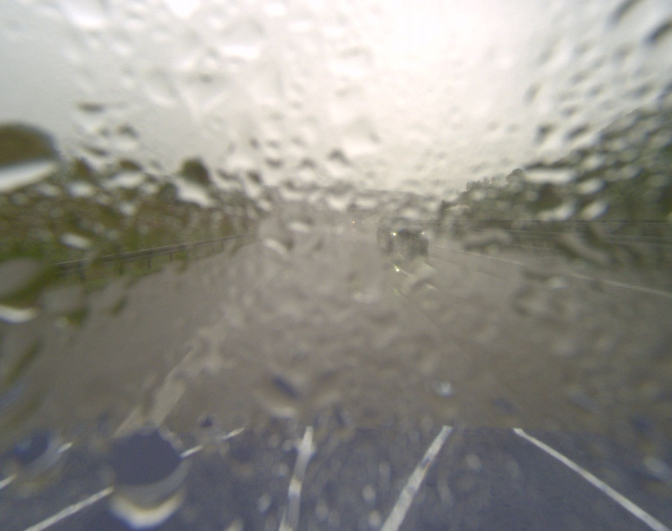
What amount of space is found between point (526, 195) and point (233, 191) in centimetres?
5231

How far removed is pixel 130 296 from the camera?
9306 mm

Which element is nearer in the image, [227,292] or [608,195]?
[227,292]

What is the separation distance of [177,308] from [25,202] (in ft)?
50.5

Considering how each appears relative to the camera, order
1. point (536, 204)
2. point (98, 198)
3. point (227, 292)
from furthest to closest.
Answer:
point (536, 204), point (98, 198), point (227, 292)

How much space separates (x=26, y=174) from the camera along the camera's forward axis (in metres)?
25.5

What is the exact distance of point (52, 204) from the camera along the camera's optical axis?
1951cm

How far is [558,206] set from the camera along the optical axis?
60760 mm

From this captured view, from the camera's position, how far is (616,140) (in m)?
60.1

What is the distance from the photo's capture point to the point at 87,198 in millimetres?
24064

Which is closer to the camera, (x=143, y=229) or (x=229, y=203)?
(x=143, y=229)

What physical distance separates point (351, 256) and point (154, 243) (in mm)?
11946

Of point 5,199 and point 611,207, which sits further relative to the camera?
point 611,207

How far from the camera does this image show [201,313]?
7.59m

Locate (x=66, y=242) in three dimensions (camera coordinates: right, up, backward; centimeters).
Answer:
(-1113, 96, -1588)

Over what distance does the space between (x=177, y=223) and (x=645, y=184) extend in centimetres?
4691

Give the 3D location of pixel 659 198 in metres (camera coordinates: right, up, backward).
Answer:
(33.14, 7.15, -43.66)

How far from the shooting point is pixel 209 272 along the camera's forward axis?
13.4m

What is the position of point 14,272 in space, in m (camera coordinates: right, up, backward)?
(-9.82, -0.21, -11.75)

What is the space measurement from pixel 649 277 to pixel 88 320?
15064 mm

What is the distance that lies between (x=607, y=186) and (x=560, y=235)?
1781 inches

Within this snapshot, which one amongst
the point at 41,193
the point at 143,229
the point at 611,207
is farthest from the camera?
the point at 611,207

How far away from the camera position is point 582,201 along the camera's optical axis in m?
56.6
